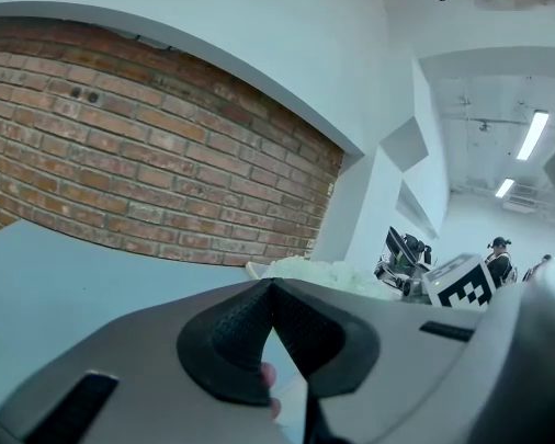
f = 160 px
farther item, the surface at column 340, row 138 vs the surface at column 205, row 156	the surface at column 340, row 138
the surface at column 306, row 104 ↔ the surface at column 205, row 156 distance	15.2in
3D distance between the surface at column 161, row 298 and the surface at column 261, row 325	15.4in
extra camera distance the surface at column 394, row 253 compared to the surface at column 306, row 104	29.5in
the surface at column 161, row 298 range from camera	13.6in
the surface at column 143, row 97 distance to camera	12.5in
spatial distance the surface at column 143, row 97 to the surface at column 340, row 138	29.8in
